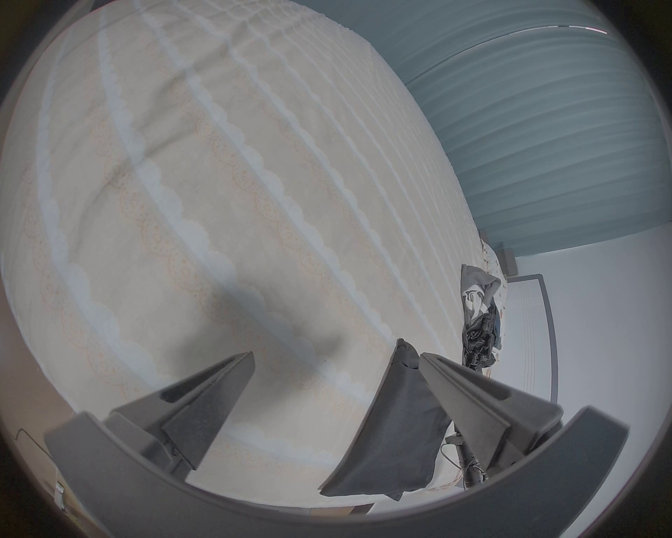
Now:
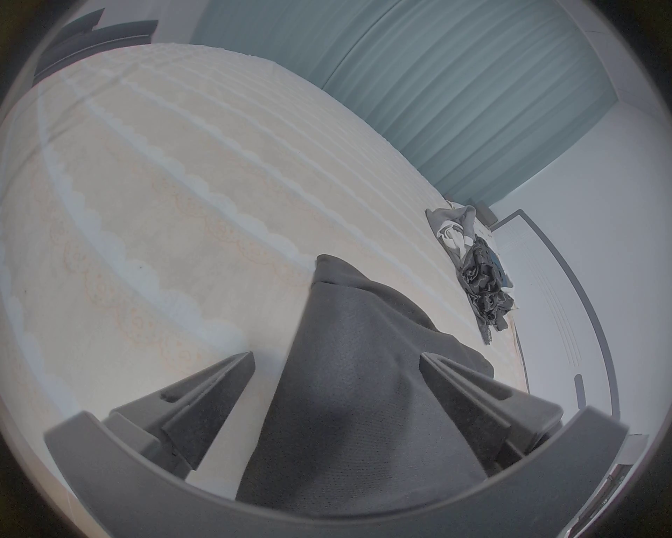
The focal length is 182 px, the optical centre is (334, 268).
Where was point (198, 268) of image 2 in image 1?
[352, 356]
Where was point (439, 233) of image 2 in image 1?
[465, 293]
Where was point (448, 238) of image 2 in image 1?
[470, 301]
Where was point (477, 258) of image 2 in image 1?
[483, 325]
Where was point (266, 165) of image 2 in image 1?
[384, 252]
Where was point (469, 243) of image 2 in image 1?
[483, 310]
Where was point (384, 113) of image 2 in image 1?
[457, 133]
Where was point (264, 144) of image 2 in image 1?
[383, 219]
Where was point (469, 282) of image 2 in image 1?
[469, 339]
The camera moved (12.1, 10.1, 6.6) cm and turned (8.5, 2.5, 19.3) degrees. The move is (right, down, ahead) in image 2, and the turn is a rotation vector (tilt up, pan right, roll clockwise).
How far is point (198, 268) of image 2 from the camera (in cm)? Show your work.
Same point in image 1: (352, 356)
Lens distortion: too large to triangulate
Depth ≈ 8.9 cm
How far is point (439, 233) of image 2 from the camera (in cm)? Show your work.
Same point in image 1: (465, 293)
Lens distortion: too large to triangulate
Depth ≈ 41.3 cm
